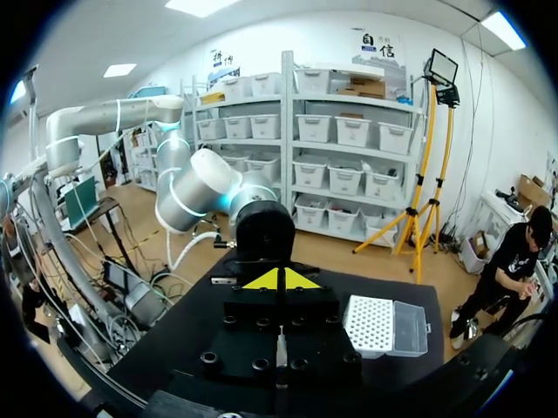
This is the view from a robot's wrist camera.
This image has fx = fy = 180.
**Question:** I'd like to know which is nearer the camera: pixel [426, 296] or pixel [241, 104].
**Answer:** pixel [426, 296]

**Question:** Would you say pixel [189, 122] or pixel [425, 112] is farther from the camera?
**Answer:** pixel [189, 122]

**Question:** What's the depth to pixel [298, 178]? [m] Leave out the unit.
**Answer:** 1.66

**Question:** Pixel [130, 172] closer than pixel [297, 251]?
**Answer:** no

